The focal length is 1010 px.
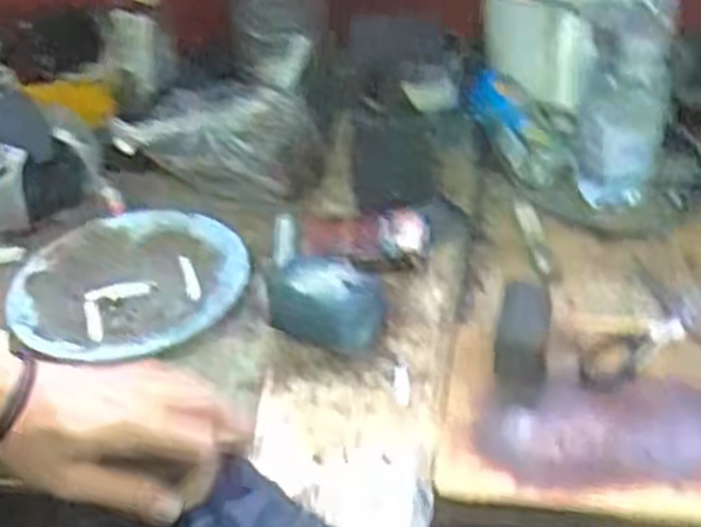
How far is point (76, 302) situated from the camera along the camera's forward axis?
830 mm

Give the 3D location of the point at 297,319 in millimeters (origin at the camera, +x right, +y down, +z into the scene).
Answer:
(-39, 41, 751)

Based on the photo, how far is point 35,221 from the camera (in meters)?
0.913

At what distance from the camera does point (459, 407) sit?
69.9 centimetres

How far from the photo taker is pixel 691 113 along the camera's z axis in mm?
922

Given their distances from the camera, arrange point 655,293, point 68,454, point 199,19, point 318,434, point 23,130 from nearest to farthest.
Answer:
point 68,454 < point 318,434 < point 655,293 < point 23,130 < point 199,19

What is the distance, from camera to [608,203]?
34.68 inches

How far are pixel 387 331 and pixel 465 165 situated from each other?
0.239 m

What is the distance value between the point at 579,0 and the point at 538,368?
13.61 inches

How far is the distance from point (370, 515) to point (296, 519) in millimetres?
66

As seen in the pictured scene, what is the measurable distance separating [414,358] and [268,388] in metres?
0.106

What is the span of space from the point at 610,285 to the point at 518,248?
8.0 centimetres

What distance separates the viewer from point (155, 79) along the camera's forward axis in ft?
3.311

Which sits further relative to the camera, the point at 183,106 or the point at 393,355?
the point at 183,106

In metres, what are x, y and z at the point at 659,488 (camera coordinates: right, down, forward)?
(0.191, 0.139, 0.626)

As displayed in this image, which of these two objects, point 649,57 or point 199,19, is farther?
point 199,19

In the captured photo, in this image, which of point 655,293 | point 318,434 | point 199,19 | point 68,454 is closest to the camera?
point 68,454

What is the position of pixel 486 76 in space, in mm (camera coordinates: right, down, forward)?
(123, -169, 933)

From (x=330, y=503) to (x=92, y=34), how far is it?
1.979 feet

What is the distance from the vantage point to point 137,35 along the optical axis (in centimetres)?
100.9

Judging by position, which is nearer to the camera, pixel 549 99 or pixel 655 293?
pixel 655 293

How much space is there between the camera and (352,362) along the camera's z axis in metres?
0.724

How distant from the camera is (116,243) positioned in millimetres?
875
